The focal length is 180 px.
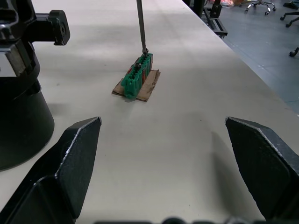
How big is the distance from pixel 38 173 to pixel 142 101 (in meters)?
0.089

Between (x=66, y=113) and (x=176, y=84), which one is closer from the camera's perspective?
(x=66, y=113)

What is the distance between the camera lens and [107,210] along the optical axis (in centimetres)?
8.1

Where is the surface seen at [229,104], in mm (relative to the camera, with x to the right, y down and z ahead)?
(61, -5, 137)

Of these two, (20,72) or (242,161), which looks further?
(242,161)

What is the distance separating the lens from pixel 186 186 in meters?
0.091

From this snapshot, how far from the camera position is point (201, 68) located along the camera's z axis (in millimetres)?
175

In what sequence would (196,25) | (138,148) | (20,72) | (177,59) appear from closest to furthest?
(20,72)
(138,148)
(177,59)
(196,25)

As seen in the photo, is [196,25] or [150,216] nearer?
[150,216]

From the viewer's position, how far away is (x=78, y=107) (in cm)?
12.8

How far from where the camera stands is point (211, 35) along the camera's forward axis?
0.239 m

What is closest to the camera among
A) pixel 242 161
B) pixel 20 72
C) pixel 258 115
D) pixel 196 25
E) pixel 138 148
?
pixel 20 72

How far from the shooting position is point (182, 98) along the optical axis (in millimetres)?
140

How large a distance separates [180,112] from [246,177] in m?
0.062

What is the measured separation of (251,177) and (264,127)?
2.1cm

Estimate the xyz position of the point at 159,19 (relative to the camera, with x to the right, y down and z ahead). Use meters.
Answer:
(0.017, -0.139, 0.276)

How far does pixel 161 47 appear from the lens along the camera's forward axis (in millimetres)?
205

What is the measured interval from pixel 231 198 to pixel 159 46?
17.0cm

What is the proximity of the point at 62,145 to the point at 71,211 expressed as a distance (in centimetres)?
2.3

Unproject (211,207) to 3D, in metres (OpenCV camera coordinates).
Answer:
(0.029, 0.045, 0.084)

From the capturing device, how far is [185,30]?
0.249 meters

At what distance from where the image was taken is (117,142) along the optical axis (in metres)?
0.108
